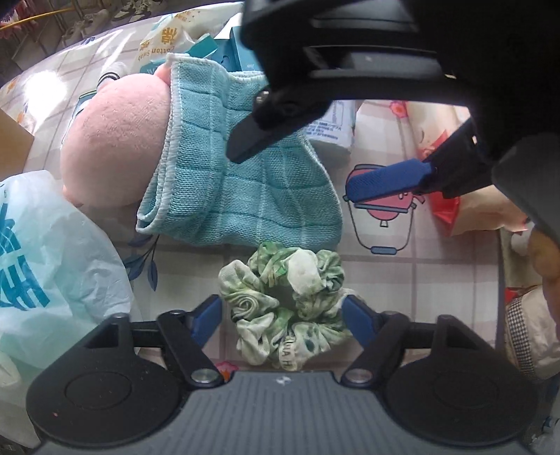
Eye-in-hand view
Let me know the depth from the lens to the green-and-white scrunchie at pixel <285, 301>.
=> It's about 15.3 centimeters away.
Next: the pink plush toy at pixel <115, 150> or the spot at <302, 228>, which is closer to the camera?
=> The closer one is the pink plush toy at pixel <115, 150>.
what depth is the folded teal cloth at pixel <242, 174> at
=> It's roughly 17.5 centimeters from the lens.
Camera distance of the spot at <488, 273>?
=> 19.6 centimeters.
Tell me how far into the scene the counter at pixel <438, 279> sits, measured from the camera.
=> The depth is 19.2 centimeters.
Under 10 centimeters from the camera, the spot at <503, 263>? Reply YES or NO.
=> NO
